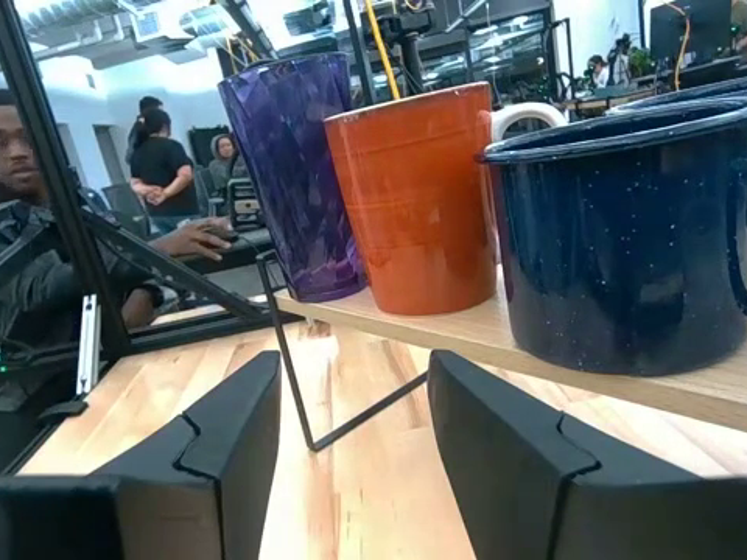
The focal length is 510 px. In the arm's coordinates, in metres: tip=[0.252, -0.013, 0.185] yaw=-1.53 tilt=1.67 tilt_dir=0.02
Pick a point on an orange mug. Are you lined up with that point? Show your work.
Orange mug: at (406, 142)
Where the gripper would land if lowered vertically: below the picture
Offset right in the picture ≈ 0.045 m
Offset up in the picture ≈ 0.169 m
Picture right, in the arm's axes = (cos(yaw), sin(yaw)) = (cos(-1.53), sin(-1.53)) = (0.041, -0.999)
Picture up, in the arm's axes = (-sin(yaw), cos(yaw)) = (0.999, 0.041)
Move = offset right × picture right + offset up × picture up = 0.045 × (0.041, -0.999) + 0.169 × (0.999, 0.041) = (0.171, -0.038) m
Goal = tip + move = (0.252, -0.013) + (0.171, -0.038) = (0.423, -0.051) m
Length of the move = √(0.171² + (-0.038)²) = 0.175 m
Lined up (within 0.02 m)? 0.175 ≥ 0.02, so no
